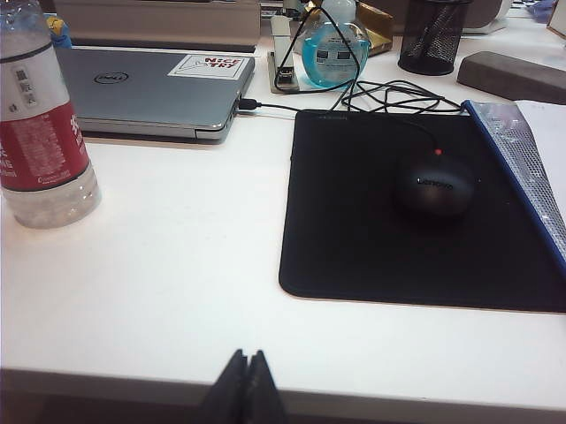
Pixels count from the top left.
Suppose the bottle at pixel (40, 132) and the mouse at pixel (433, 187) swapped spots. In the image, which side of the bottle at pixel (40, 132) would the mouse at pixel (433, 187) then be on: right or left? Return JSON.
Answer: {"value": "left"}
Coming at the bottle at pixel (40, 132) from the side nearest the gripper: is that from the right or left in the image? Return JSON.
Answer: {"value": "right"}
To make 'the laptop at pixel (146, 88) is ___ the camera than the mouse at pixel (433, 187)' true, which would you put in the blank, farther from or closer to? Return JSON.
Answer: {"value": "farther from"}
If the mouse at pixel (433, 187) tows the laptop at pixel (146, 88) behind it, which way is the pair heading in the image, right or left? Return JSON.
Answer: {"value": "right"}
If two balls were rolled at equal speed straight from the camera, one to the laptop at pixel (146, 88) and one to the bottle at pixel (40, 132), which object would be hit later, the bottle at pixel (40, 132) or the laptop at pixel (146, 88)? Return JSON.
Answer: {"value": "the laptop"}
